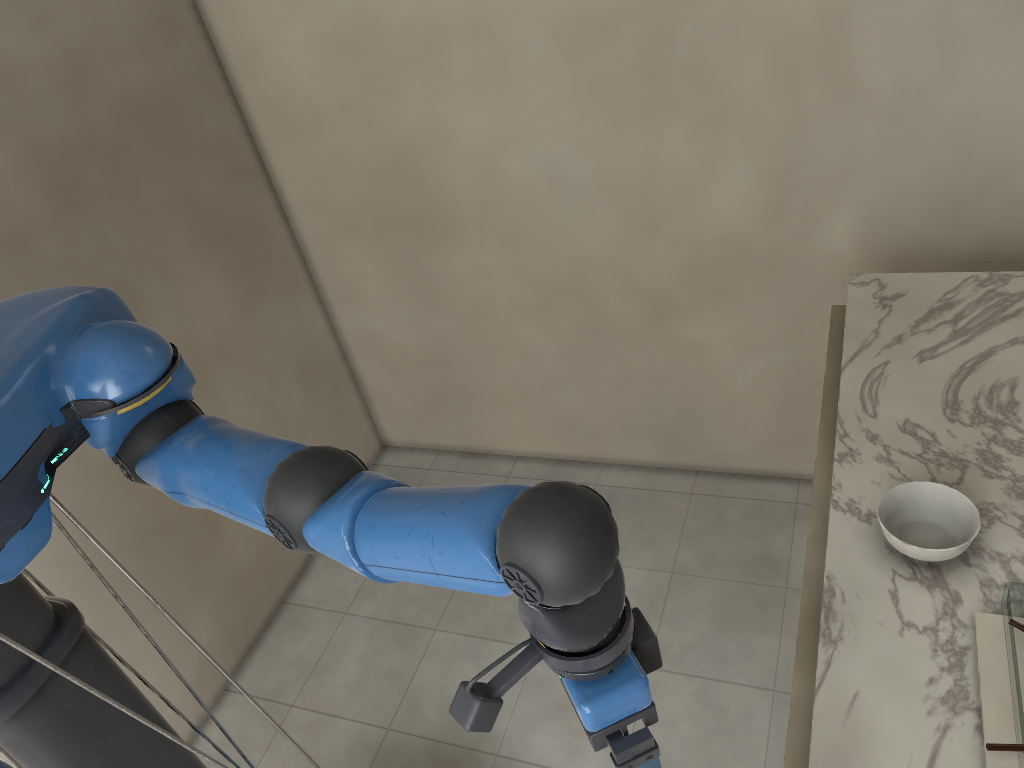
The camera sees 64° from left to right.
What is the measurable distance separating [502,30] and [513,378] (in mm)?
1042

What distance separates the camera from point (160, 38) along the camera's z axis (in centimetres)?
198.7

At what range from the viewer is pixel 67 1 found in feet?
5.764

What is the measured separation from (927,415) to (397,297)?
1.610 metres

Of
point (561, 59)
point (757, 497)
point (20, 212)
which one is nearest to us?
point (20, 212)

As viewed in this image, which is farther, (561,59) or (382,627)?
(382,627)

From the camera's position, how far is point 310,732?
6.919ft

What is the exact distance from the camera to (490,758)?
194.4 cm

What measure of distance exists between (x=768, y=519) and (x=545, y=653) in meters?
1.936

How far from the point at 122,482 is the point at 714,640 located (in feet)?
4.885

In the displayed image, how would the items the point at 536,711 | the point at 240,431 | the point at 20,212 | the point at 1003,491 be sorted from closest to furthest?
the point at 240,431 < the point at 1003,491 < the point at 20,212 < the point at 536,711

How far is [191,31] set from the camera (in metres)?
2.075

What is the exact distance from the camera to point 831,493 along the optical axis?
1.185m

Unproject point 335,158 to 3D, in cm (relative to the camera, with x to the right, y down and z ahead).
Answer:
(-48.3, -61.7, 224.5)

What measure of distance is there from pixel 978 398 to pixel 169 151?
1.839 m

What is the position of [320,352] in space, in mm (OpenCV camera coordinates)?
(-610, -100, 2614)

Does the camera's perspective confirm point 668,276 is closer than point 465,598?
Yes

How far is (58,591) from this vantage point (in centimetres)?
179.2

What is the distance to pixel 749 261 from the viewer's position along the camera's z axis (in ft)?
6.629

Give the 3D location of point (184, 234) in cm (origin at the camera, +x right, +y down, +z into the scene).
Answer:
(-83.0, -37.9, 208.0)

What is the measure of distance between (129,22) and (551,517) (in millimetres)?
1927

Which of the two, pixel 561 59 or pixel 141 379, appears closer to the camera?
pixel 141 379

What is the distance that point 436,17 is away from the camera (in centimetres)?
189.5
